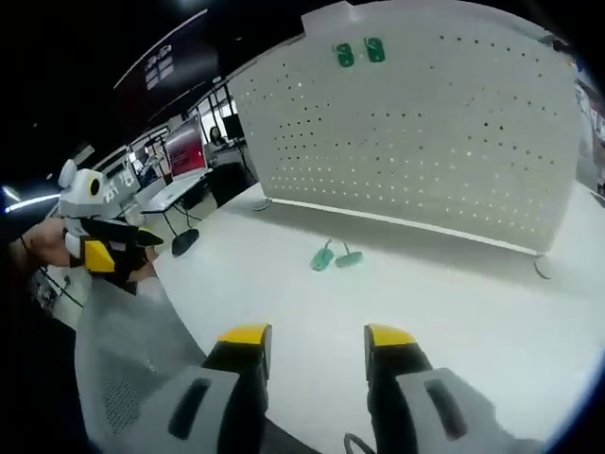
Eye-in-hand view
Any idea how far the surface at (319, 228) is from the surface at (233, 86) (inches)? Answer in JSON.
Answer: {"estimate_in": 16.6}
What's the z-distance of the surface at (254, 88) from the camera (inches)? Answer in JSON.
Answer: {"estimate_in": 13.7}
Checking: how far is the surface at (233, 86) from my camera right now (inches)? Answer in JSON.
Answer: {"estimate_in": 14.7}
Could you work out the distance between the surface at (358, 331) and the surface at (193, 248) (inches)? Answer in JSON.
Answer: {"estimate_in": 17.9}
I want to know how far the surface at (177, 252) is from the camera. I need it in inches. Answer in JSON.
Answer: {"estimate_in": 17.7}
Let me know whether the surface at (316, 288) is farther from the camera than 6 in. Answer in JSON.
Answer: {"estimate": true}
Would you say the surface at (319, 228) lies more than 10 in from where the camera is? Answer in JSON.
Answer: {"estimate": true}
Camera-to-surface at (193, 248) range (inches)? Answer in JSON.
Answer: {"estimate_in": 18.2}
